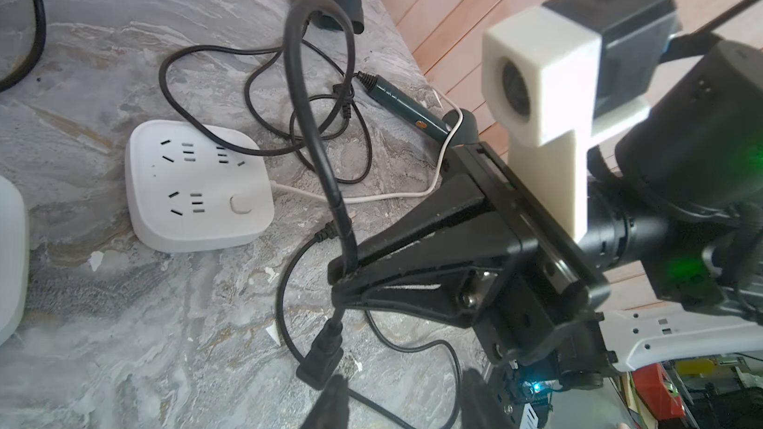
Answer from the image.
distance, fingertips to the white power strip at column 200, row 199 (metres): 0.220
